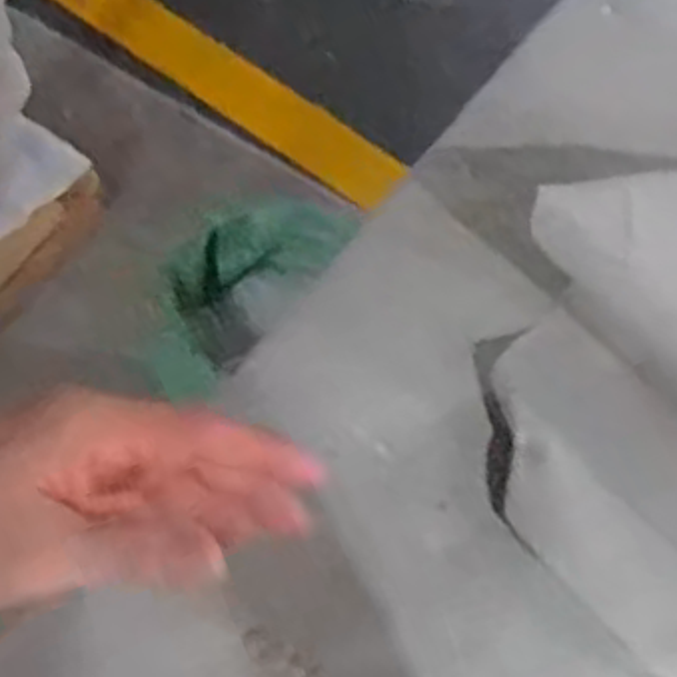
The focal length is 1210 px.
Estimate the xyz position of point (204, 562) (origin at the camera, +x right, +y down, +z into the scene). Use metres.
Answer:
(-0.045, 0.075, 0.405)

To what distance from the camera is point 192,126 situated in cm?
200.8

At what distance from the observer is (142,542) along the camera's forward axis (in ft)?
1.307

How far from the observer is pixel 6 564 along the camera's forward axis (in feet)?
1.280

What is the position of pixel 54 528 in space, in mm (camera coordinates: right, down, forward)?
(-94, 63, 392)

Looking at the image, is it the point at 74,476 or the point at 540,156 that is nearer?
the point at 74,476

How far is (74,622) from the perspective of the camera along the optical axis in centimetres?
69.5

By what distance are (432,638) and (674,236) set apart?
29.5cm

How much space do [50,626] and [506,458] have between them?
308 mm

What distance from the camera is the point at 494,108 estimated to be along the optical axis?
3.134 feet

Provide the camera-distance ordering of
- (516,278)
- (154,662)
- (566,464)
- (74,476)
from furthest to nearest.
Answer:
(516,278) > (566,464) > (154,662) > (74,476)

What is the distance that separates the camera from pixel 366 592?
29.68 inches

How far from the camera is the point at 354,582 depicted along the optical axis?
75.5cm

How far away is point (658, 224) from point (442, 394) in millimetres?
173

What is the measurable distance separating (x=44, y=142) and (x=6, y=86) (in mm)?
264

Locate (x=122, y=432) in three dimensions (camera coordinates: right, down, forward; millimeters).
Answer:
(-75, 33, 414)

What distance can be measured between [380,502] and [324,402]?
7.5cm

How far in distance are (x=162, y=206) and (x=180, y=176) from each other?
6.0 cm

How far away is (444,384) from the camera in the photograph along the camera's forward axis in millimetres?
824

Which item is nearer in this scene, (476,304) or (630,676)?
(630,676)

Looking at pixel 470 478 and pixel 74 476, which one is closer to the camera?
pixel 74 476

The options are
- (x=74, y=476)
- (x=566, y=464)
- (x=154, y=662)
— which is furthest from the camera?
(x=566, y=464)

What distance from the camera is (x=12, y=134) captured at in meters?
1.607
